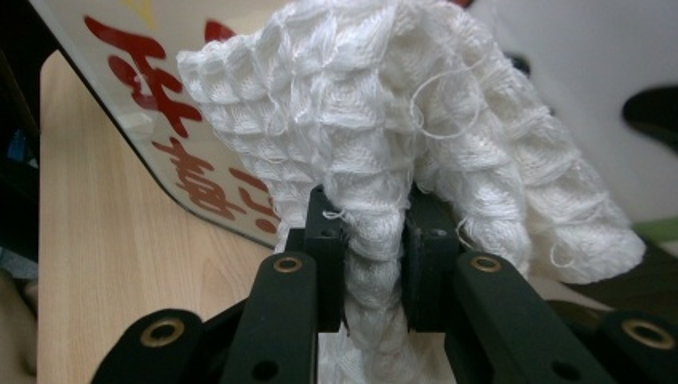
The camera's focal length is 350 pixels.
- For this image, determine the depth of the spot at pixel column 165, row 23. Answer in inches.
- 3.8 in
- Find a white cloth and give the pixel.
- column 414, row 127
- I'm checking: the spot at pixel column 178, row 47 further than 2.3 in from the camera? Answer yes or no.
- yes
